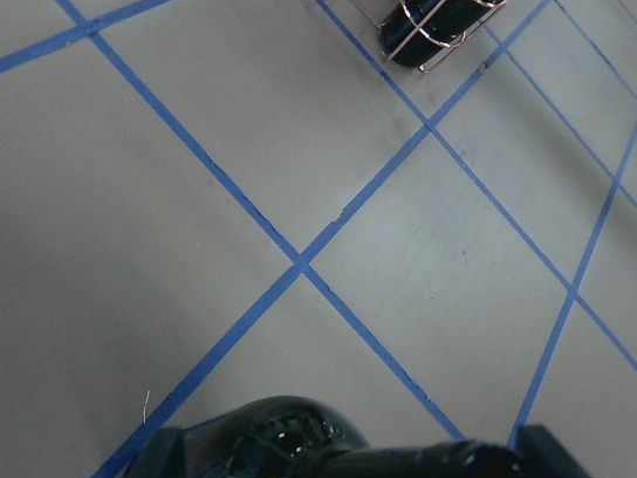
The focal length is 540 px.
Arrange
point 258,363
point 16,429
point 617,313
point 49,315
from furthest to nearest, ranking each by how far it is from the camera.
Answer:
point 617,313
point 258,363
point 49,315
point 16,429

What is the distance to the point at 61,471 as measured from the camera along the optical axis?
0.291 metres

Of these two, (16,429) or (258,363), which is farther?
(258,363)

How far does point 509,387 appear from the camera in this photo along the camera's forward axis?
49.4 centimetres

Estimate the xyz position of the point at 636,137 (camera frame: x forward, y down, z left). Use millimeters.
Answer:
(841, -155, -487)

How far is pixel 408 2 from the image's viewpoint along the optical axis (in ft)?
1.812

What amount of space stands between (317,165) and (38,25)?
238 millimetres

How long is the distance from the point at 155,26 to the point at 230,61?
0.066m

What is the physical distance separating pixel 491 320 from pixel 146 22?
401 millimetres

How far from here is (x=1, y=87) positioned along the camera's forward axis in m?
0.353

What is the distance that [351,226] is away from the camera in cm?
46.8

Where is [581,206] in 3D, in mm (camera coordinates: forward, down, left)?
(679, -40, -325)

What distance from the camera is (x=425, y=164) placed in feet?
1.811

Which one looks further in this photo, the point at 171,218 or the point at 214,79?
the point at 214,79

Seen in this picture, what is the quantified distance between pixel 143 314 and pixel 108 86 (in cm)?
17.4

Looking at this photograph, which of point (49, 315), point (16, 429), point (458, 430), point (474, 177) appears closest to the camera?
point (16, 429)

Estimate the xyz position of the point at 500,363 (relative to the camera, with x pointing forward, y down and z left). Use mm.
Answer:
(500, 114, -167)

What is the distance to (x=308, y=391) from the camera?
387 millimetres

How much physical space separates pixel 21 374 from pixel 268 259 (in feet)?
0.595

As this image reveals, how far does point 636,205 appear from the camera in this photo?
75.7cm

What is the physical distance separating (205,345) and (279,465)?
0.178 meters

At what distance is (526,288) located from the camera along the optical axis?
561mm

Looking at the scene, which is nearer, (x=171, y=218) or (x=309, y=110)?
(x=171, y=218)
